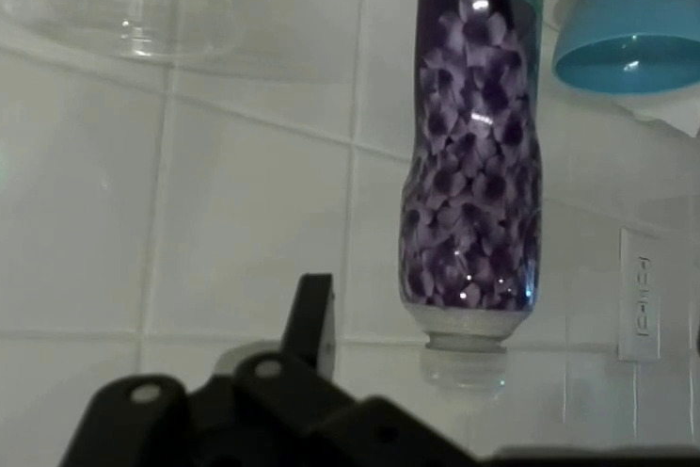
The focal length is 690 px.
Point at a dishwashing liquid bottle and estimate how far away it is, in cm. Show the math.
Pixel: (474, 168)
Endpoints: (414, 104), (535, 109)
Apparent size = √((535 − 414)² + (109 − 104)²) = 121 px
Actual size ≈ 3.9 cm
Distance = focal length × actual size ÷ apparent size = 690 × 3.9 ÷ 121 = 22.2 cm
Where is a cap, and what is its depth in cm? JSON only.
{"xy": [465, 371], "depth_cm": 22.6}
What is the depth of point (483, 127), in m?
0.218
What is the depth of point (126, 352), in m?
0.296
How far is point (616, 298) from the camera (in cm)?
58.4
